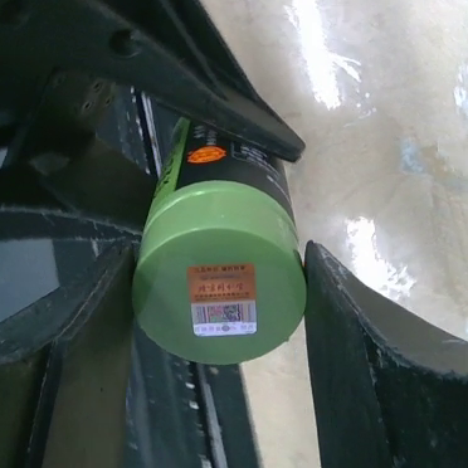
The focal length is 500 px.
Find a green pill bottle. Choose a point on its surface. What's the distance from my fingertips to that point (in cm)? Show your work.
Where the fingertips would meet: at (221, 253), depth ≈ 14.9 cm
Green pill bottle: at (220, 281), depth ≈ 13.2 cm
Forward = object depth - fingertip depth = 13.2 - 14.9 = -1.7 cm
Right of the fingertips ≈ 0.0 cm
Down from the fingertips ≈ 0.5 cm
Distance = sqrt(forward^2 + right^2 + down^2) = sqrt((-1.7)^2 + 0.0^2 + 0.5^2) = 1.8 cm
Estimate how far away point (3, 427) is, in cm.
5.6
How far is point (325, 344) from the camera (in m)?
0.103
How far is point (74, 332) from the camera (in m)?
0.082
